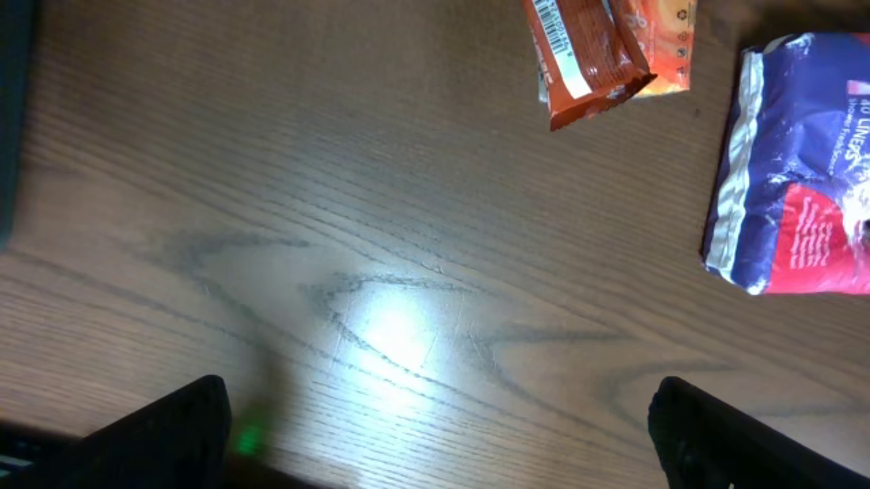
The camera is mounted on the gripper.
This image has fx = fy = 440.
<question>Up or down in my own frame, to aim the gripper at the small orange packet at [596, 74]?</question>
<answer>Up</answer>
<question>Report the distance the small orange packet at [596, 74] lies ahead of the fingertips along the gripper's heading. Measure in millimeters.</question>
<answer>~144 mm</answer>
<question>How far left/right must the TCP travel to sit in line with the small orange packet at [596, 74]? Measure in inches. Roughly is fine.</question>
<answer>Right 3 in</answer>
